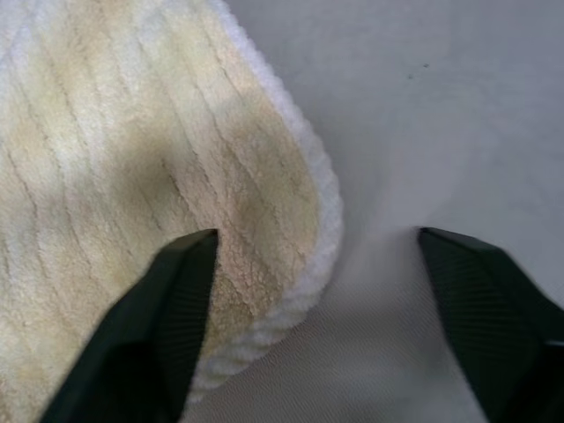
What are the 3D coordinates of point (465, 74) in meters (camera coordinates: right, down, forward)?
(0.059, -0.044, 0.110)

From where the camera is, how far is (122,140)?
11.4cm

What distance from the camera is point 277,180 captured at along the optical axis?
106 mm

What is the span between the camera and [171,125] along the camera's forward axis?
11.3cm

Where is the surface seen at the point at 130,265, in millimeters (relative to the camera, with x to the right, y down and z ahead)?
(-45, 16, 103)

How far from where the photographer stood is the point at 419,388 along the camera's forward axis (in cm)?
8.9

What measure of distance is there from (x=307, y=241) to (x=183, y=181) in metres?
0.042

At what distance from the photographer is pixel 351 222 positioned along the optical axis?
0.337 feet

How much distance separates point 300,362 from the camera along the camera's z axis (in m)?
0.097

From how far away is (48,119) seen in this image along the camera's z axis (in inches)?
4.77

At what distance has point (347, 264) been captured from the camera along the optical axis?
100 millimetres

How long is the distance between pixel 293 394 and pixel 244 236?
0.046 meters

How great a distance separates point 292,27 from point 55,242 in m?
0.107

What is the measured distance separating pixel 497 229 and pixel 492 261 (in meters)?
0.031

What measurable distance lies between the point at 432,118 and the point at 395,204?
0.100 feet

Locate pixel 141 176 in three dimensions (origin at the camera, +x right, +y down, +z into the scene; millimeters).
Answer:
(-45, -11, 111)

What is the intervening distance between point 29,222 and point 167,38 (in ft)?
0.256

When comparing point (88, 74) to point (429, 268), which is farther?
point (88, 74)

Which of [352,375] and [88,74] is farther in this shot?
[88,74]

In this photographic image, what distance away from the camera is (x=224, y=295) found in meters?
0.099
